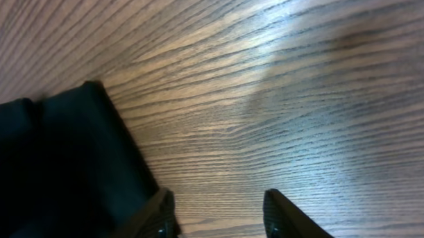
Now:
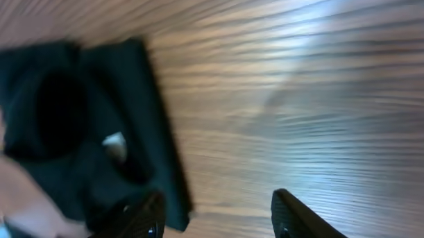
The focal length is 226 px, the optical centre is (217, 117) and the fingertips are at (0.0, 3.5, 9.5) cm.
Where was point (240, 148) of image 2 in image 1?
[205, 164]
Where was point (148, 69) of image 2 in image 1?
[108, 105]
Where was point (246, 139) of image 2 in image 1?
[208, 155]
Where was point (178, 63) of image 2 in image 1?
[132, 96]
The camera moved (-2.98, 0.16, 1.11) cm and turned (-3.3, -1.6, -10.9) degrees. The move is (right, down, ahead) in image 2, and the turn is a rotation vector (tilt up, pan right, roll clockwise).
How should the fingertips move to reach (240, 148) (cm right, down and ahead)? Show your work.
In image 1: (205, 164)
Lens distortion: small
Corrected for the turn = (205, 164) rotated by (3.3, 1.6, 10.9) degrees = (204, 148)
Disparity in x = 204 - 240 = -36 px
Pixels from centre = 204 - 217 = -13 px
Depth = (focal length * move right - pixels from centre * move ahead) / disparity = (226 * (-2.98) - (-13) * 1.11) / (-36) = (-673.48 - (-14.43)) / (-36) = -659.05 / (-36) = 18.3 cm
Right of the camera = (x - centre x) * depth / focal length = (240 - 217) * 18.3 / 226 = 1.9 cm
Down from the camera = (y - centre y) * depth / focal length = (148 - 117) * 18.3 / 226 = 2.5 cm
From the fingertips = (right, down, depth) - fingertips = (1.9, 2.5, 18.3) - (0.0, 3.5, 9.5) = (1.9, -1.0, 8.8) cm
Between the fingers? no
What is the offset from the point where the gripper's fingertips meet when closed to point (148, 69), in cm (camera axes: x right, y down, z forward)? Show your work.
In image 1: (108, 105)
Lens distortion: small
Corrected for the turn = (108, 105) rotated by (3.3, 1.6, 10.9) degrees = (120, 72)
Disparity in x = 120 - 148 = -28 px
Pixels from centre = 120 - 217 = -97 px
Depth = (focal length * move right - pixels from centre * move ahead) / disparity = (226 * (-2.98) - (-97) * 1.11) / (-28) = (-673.48 - (-107.67)) / (-28) = -565.81 / (-28) = 20.2 cm
Right of the camera = (x - centre x) * depth / focal length = (148 - 217) * 20.2 / 226 = -6.2 cm
Down from the camera = (y - centre y) * depth / focal length = (69 - 117) * 20.2 / 226 = -4.3 cm
From the fingertips = (right, down, depth) - fingertips = (-6.2, -4.3, 20.2) - (0.0, 3.5, 9.5) = (-6.2, -7.8, 10.7) cm
Between the fingers? no
